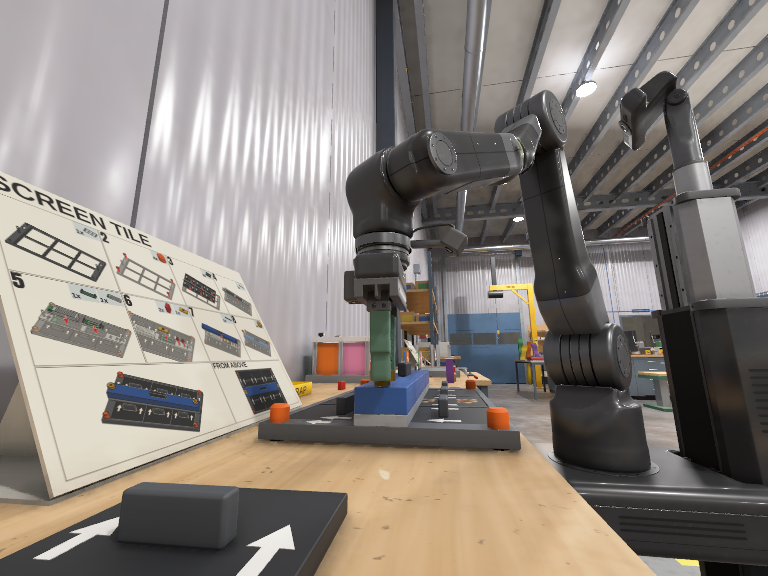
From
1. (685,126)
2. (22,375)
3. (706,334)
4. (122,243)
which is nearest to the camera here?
(22,375)

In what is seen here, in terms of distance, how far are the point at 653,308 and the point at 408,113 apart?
33.583ft

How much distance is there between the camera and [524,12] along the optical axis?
4172mm

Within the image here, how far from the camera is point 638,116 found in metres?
0.681

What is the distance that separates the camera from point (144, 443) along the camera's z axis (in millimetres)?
293

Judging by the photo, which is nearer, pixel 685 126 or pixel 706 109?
pixel 685 126

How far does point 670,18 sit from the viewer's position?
4162mm

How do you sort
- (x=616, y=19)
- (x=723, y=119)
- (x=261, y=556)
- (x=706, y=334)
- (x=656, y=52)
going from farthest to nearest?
1. (x=723, y=119)
2. (x=656, y=52)
3. (x=616, y=19)
4. (x=706, y=334)
5. (x=261, y=556)

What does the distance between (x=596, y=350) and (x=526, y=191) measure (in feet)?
1.003

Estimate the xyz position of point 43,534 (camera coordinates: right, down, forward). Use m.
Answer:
(-0.184, 0.133, 0.181)

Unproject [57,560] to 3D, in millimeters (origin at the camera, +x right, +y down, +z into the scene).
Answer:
(-134, 112, 137)

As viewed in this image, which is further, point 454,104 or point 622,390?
point 454,104

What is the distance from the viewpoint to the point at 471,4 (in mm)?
3311

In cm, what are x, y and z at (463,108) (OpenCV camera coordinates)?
(111.7, -252.2, 470.0)

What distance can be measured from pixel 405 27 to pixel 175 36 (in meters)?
4.674

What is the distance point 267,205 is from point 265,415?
2.502 feet

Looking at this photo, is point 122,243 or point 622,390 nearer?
point 122,243

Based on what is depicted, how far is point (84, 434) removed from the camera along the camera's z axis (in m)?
0.253

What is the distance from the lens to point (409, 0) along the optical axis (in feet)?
13.193

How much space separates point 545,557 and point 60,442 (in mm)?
315

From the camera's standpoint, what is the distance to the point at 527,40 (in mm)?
4544

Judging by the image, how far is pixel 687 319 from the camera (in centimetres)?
58.6

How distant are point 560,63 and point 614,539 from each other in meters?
6.341
